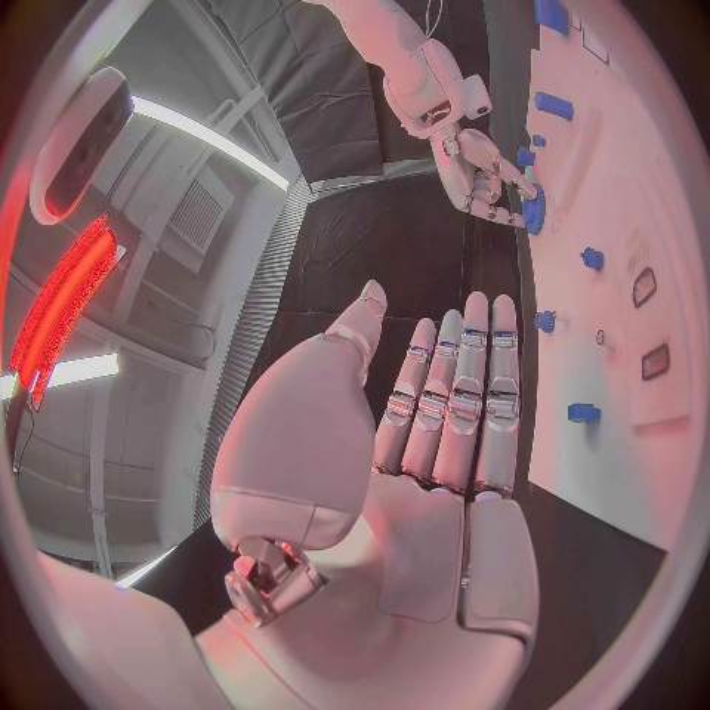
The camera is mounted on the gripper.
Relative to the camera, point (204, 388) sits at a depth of 4 feet.
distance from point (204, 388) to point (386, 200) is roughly 6 feet
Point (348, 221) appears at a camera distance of 3 feet.
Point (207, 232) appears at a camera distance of 5 feet.
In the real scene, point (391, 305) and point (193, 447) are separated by 6 feet, point to point.
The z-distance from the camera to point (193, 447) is 4 feet.
